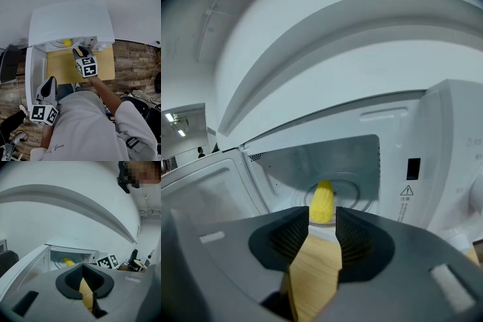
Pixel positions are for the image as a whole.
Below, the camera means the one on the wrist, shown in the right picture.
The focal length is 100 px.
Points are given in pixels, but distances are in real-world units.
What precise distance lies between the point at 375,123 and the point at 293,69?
69.5cm

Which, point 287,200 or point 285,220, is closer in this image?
point 285,220

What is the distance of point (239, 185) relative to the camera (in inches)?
8.11

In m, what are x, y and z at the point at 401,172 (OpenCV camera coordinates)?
(0.075, 0.010, 0.079)

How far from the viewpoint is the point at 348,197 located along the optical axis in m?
0.261

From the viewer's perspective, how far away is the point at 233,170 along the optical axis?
0.194m

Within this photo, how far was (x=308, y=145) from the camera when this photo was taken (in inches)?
17.29

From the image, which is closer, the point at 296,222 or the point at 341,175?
the point at 296,222

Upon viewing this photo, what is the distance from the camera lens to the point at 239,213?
19.9 centimetres

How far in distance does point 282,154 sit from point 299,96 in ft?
1.279

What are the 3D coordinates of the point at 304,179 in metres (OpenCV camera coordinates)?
(-0.073, 0.079, 0.410)

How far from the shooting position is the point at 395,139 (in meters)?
0.074

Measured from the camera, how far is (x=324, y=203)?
0.198 meters

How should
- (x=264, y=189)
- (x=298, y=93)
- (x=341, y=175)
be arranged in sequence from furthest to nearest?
(x=298, y=93)
(x=341, y=175)
(x=264, y=189)

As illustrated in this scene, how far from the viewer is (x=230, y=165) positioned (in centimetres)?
18.8

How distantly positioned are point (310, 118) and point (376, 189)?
0.841 feet

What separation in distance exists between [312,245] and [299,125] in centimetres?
24.8
